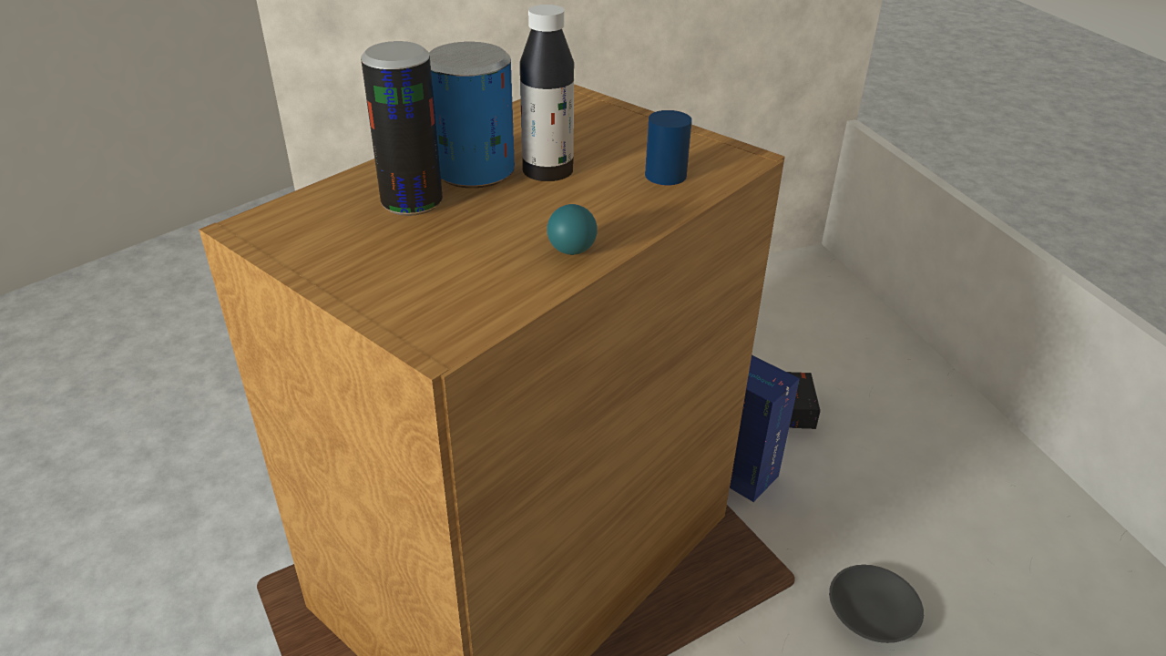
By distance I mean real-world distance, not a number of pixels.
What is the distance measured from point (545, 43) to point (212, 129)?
285.2 cm

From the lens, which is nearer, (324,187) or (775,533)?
(324,187)

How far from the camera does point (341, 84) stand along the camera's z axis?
122.7 cm

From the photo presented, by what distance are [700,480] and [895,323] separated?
649mm

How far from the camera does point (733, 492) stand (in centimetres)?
118.5

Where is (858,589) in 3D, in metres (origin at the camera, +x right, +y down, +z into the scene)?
(0.332, 0.315, 1.056)

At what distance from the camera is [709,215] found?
2.526 feet

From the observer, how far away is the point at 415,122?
0.70 metres

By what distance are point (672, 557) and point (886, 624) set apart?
257 mm

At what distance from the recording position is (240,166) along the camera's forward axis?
132.09 inches

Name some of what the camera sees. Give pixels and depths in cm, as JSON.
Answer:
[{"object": "can", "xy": [403, 126], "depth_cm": 69.3}]

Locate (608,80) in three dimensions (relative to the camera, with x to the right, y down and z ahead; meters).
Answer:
(0.039, -0.384, 1.358)

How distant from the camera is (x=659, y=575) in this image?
1049 mm

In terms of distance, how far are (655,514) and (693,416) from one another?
0.12 m

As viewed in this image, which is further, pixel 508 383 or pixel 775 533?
pixel 775 533

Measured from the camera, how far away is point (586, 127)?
2.943ft

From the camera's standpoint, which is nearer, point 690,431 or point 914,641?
point 690,431

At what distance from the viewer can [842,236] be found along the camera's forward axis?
163.7 cm
